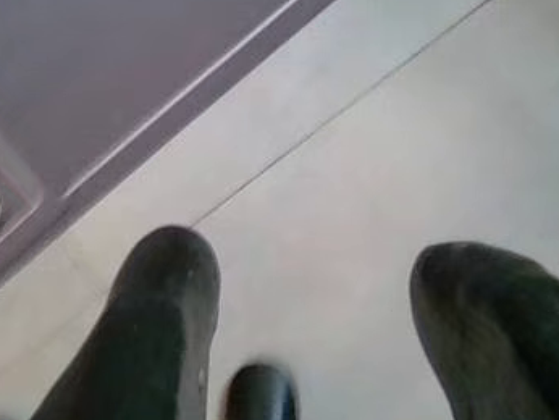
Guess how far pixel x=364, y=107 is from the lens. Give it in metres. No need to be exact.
Maybe 0.66 metres.
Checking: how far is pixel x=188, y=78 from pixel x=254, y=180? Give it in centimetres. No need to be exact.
roughly 13 centimetres
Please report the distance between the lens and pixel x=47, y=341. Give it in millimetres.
Somewhere near 642 millimetres.
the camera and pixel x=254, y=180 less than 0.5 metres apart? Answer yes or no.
no
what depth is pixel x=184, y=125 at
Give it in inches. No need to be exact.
I'd say 26 inches.
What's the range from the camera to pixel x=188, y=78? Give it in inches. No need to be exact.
It's roughly 26 inches from the lens.
